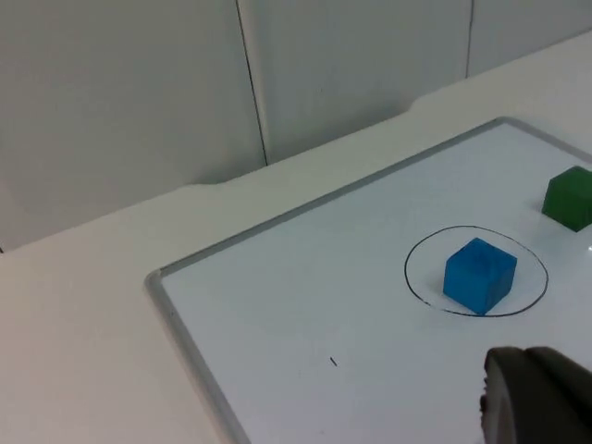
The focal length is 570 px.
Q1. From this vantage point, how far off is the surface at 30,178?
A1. ~0.728 m

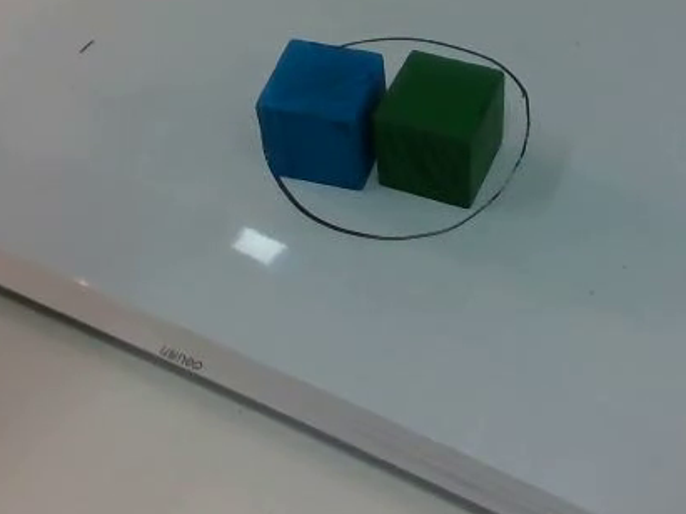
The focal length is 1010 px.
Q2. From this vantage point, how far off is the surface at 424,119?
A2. ~0.466 m

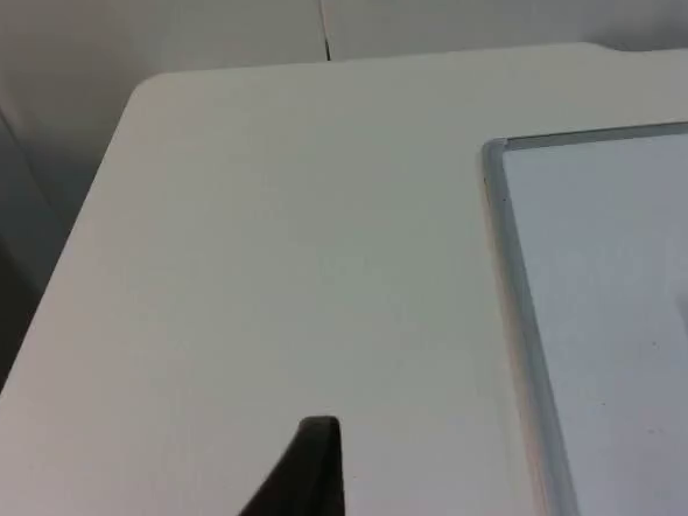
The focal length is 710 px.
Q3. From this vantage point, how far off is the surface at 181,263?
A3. ~0.574 m

